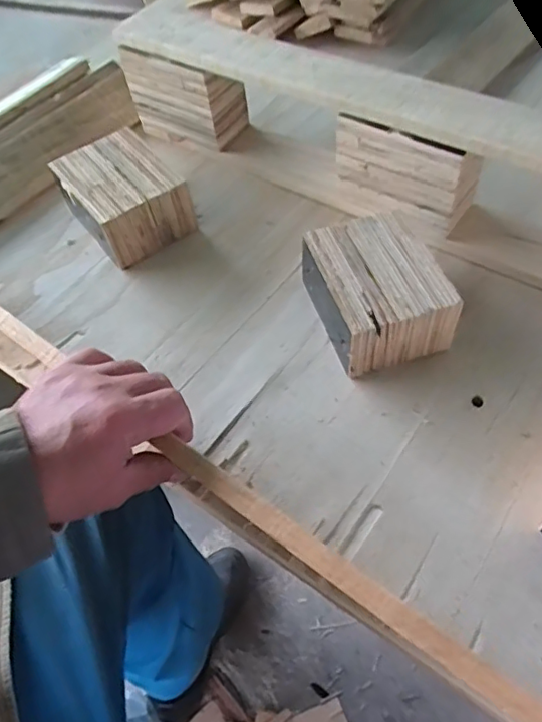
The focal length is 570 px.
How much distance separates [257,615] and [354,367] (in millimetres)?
684

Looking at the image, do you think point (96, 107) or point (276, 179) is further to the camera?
point (96, 107)

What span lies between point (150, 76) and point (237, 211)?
0.213 meters

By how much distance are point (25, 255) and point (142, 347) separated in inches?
7.94

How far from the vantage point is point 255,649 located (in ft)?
3.117

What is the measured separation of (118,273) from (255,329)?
0.163m

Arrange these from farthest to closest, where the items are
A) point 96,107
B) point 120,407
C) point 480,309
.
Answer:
1. point 96,107
2. point 480,309
3. point 120,407

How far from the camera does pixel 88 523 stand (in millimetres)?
512

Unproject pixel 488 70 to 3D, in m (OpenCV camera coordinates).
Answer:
(0.283, -0.378, 0.742)

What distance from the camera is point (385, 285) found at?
1.492 ft

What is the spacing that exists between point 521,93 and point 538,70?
6.3 cm

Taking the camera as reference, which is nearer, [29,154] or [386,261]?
[386,261]

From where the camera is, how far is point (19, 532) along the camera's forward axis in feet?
1.103

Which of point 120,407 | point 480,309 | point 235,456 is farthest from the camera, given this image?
point 480,309

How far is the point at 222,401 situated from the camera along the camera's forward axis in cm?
47.5

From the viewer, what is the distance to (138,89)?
70.3 centimetres

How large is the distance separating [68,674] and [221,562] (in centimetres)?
58.0

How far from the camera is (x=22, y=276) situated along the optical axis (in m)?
0.592

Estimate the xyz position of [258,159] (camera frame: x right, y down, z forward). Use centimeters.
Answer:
(-1.4, -23.1, 65.5)

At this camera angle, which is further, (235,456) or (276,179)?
(276,179)

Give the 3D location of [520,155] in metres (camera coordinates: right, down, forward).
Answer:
(0.192, -0.158, 0.440)

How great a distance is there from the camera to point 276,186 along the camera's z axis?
0.631 metres

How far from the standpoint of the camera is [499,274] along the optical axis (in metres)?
0.535
